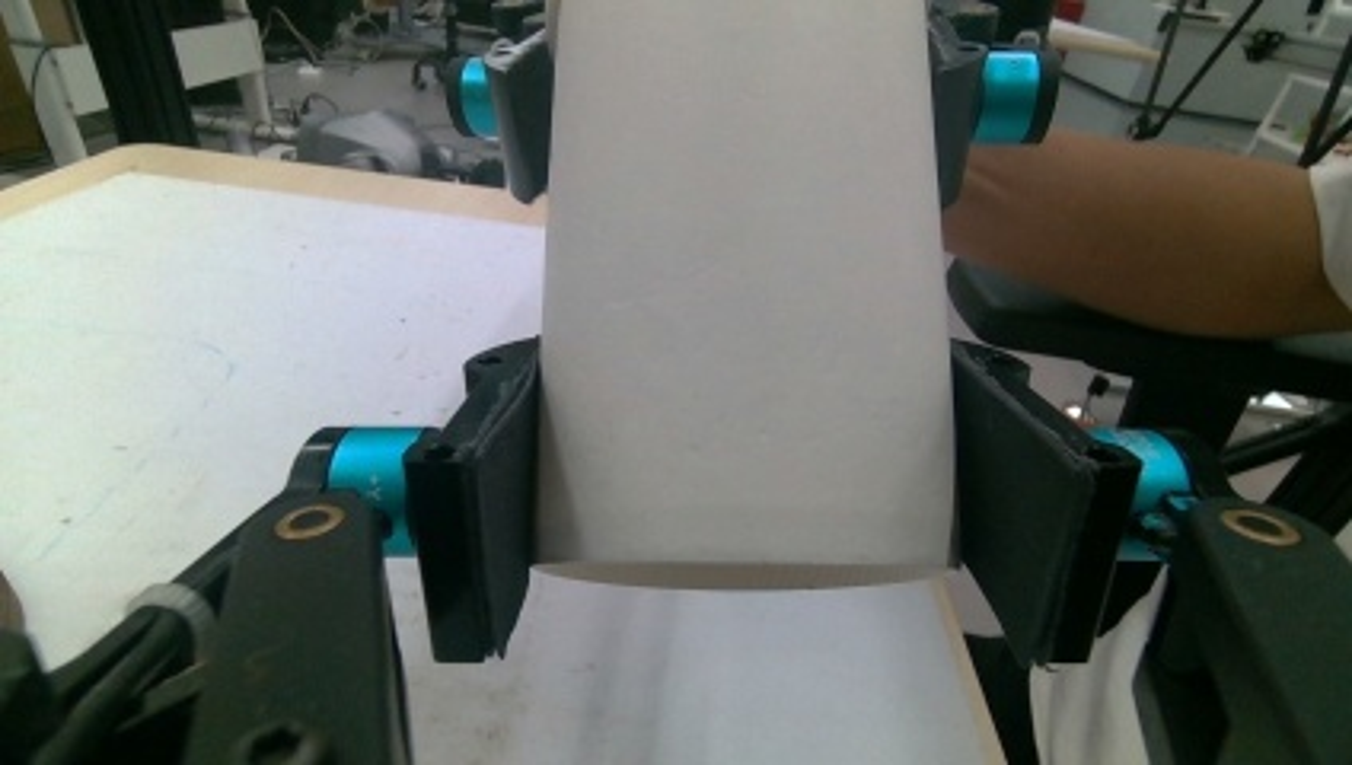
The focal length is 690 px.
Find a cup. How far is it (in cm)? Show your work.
Position in the image: (734, 320)
Opposite edges: (546, 293), (945, 293)
Apparent span = 945 − 546 = 399 px
True span ≈ 5.3 cm
Depth = focal length × true span ÷ apparent span = 690 × 5.3 ÷ 399 = 9.2 cm
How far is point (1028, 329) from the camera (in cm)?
34.1
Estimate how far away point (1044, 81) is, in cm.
15.5
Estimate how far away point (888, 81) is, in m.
0.093
